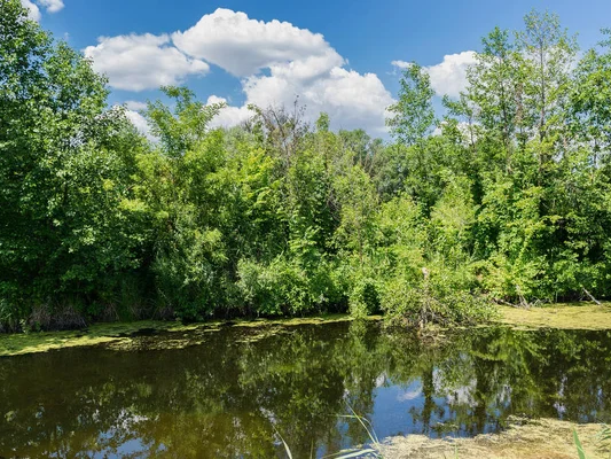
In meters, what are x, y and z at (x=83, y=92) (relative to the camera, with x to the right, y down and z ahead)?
(-7.85, -4.84, 15.35)

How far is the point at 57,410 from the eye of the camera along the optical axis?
815 cm

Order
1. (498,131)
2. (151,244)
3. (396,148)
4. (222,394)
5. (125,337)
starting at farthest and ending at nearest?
(396,148), (498,131), (151,244), (125,337), (222,394)

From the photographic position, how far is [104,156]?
1374cm

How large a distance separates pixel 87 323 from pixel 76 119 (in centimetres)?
677

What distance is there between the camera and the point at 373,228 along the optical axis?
1686cm

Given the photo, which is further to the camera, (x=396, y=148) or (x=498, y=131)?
(x=396, y=148)

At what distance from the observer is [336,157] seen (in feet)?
77.2

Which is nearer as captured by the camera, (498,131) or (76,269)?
(76,269)

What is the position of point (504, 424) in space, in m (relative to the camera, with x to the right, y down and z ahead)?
(3.27, 3.19, 7.25)

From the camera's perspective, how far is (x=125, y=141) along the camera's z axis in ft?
53.8

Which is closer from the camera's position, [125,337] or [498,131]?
[125,337]

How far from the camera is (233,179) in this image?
1605cm

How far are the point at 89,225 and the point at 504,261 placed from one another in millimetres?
15007

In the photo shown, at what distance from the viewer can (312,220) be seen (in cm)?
1694

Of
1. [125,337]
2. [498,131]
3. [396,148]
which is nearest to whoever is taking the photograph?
[125,337]

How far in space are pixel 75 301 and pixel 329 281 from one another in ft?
27.7

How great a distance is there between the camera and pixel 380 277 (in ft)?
50.4

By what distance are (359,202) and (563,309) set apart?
813cm

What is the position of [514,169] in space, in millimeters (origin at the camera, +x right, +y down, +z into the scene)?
(8671, -2505, 18403)

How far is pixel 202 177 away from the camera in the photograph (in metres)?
15.4

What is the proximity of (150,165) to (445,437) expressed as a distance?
1233 centimetres

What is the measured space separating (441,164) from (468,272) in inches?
323
